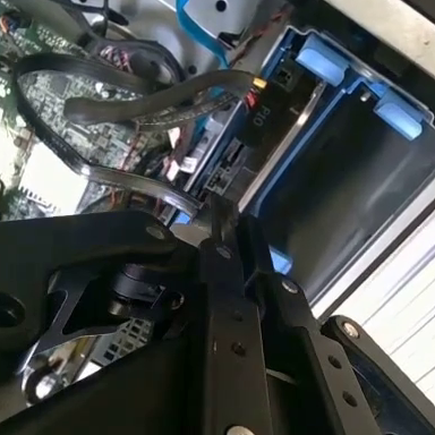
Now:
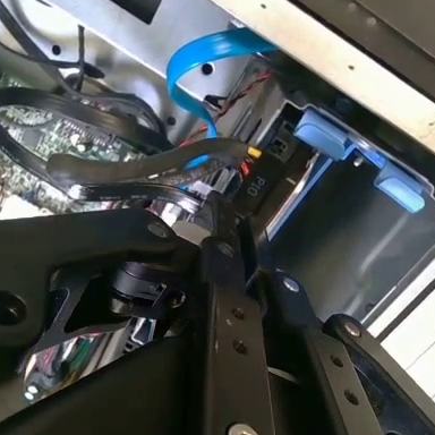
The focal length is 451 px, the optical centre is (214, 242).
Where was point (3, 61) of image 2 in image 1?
[32, 7]
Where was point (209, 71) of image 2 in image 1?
[222, 8]
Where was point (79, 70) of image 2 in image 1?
[104, 17]
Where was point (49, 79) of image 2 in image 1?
[75, 25]
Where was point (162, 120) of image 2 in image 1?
[183, 68]
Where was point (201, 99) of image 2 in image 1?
[215, 36]
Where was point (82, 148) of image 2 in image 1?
[106, 95]
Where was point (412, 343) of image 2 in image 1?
[428, 301]
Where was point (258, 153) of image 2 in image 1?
[264, 83]
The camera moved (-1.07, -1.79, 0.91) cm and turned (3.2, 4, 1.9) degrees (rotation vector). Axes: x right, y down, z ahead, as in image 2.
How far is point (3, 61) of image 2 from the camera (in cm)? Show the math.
In image 1: (32, 7)
Lens distortion: small
Without the rotation = (32, 7) rotated by (-3.2, -4, -1.9) degrees = (-8, 38)
Shift in y = 38 - 61 = -23 px
Pixels from centre = 38 - 242 = -204 px
Depth = (focal length * move down - pixels from centre * move ahead) / shift = (451 * (-1.79) - (-204) * 0.91) / (-23) = (-807.29 - (-185.64)) / (-23) = -621.65 / (-23) = 27.0 cm
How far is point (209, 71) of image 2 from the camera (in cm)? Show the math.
In image 1: (222, 8)
Lens distortion: small
Without the rotation = (222, 8) rotated by (-3.2, -4, -1.9) degrees = (184, 39)
Shift in y = 39 - 71 = -32 px
Pixels from centre = 39 - 242 = -203 px
Depth = (focal length * move down - pixels from centre * move ahead) / shift = (451 * (-1.79) - (-203) * 0.91) / (-32) = (-807.29 - (-184.73)) / (-32) = -622.56 / (-32) = 19.5 cm
